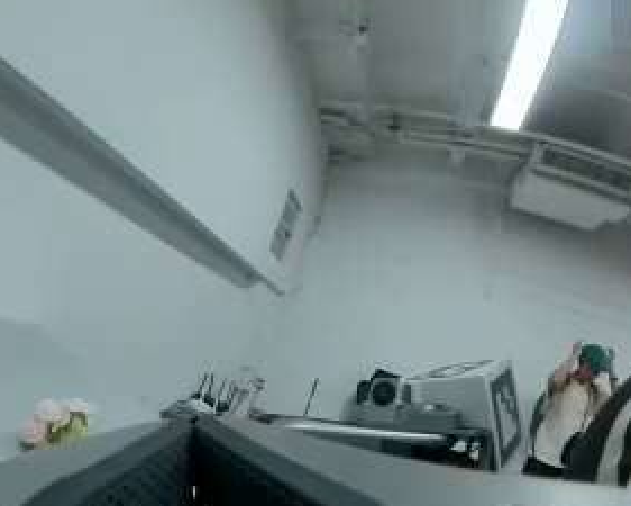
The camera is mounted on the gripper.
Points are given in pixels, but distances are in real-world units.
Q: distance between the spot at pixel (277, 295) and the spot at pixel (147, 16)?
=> I get 8.5 ft.
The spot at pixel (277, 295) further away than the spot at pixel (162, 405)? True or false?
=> true
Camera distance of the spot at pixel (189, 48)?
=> I'd say 4.0 ft.
